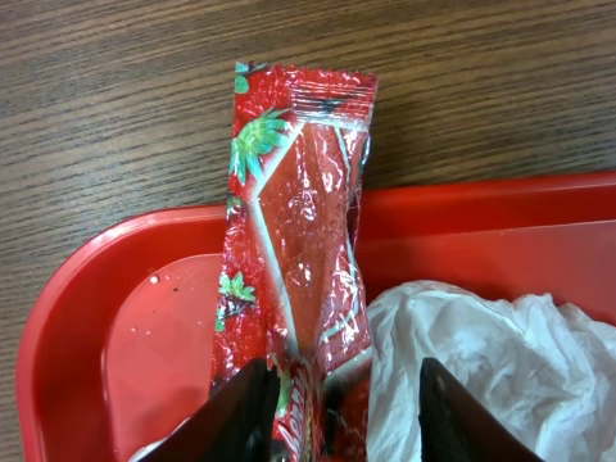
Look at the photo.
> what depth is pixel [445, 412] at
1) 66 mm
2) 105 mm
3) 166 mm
1)
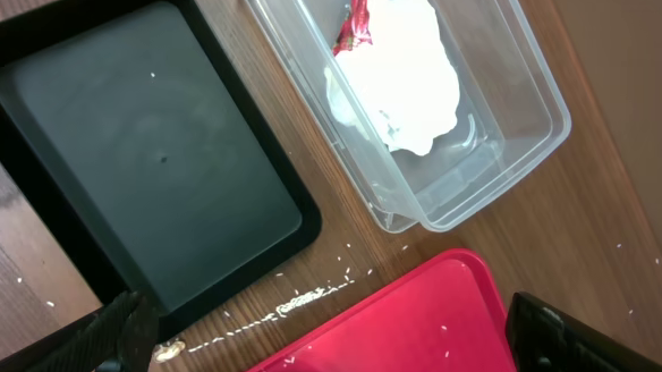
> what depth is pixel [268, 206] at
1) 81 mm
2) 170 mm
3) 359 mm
3)
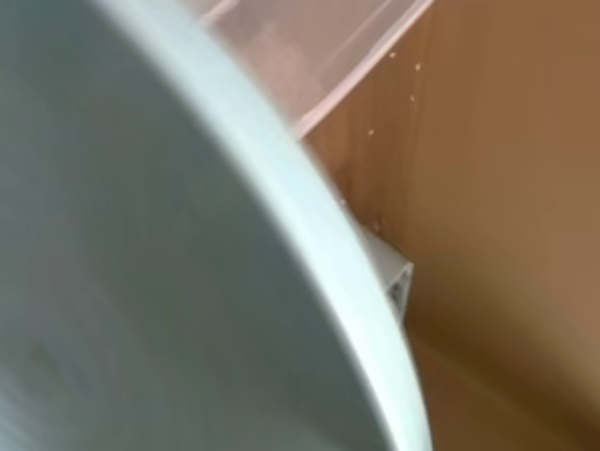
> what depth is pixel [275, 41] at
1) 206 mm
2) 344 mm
2)
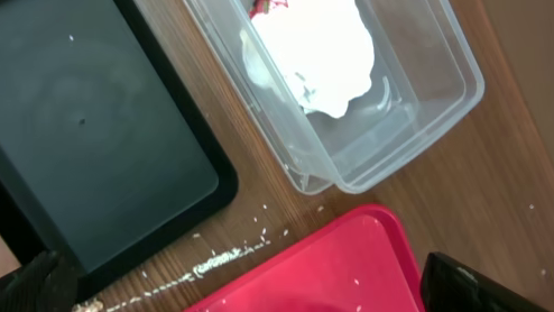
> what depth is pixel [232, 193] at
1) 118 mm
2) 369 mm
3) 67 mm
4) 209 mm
2)
